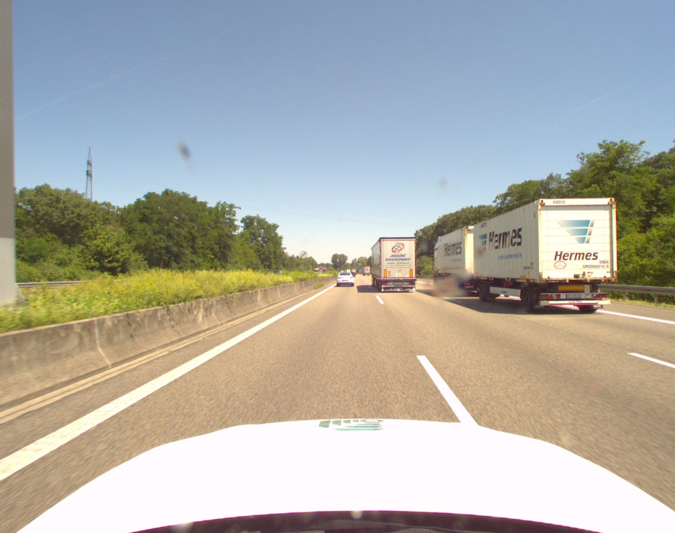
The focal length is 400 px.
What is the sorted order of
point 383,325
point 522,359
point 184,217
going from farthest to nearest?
point 184,217
point 383,325
point 522,359

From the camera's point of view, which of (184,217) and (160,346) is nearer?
(160,346)

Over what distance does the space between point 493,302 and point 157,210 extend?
5449 cm

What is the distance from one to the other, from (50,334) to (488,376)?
616 centimetres

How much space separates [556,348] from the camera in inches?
296

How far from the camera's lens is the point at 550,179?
255 feet

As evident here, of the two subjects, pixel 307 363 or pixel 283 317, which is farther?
pixel 283 317

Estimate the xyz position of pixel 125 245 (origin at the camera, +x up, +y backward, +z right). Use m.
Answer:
(2.35, -46.79, -24.54)

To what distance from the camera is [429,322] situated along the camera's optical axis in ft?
38.6

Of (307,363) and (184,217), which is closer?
(307,363)

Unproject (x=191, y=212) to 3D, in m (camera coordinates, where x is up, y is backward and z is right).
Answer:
(8.00, -60.99, -22.11)

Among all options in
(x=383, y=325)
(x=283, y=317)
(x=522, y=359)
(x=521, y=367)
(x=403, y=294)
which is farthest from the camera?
(x=403, y=294)

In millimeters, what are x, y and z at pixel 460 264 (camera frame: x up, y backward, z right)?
(134, -23152, 7169)

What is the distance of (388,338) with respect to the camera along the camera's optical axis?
9.10 metres

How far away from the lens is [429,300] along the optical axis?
20.1 meters

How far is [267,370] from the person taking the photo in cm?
628

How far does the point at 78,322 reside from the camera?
6.19 metres

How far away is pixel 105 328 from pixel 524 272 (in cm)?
1301

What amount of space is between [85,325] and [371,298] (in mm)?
17316

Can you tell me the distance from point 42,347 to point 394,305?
1380 cm

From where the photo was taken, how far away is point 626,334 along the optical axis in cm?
896

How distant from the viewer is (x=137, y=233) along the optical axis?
58.3 metres

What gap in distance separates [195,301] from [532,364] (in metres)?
7.95
